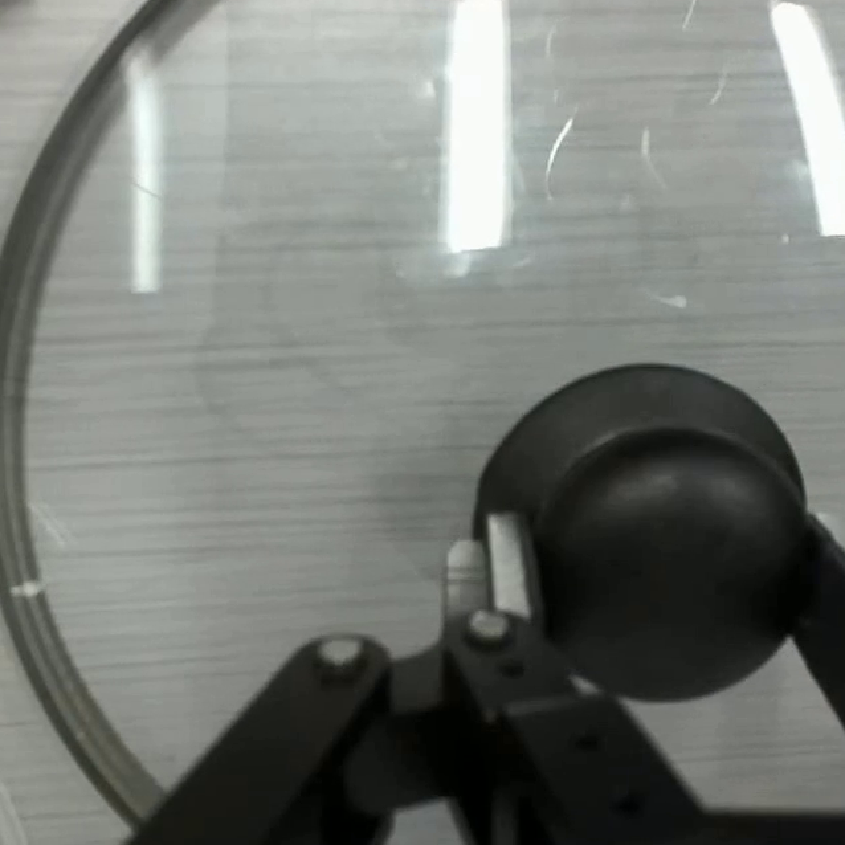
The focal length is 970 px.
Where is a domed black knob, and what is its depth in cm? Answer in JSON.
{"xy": [643, 469], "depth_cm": 14.5}
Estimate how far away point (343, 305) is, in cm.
18.7
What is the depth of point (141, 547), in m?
0.197
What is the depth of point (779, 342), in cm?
19.4
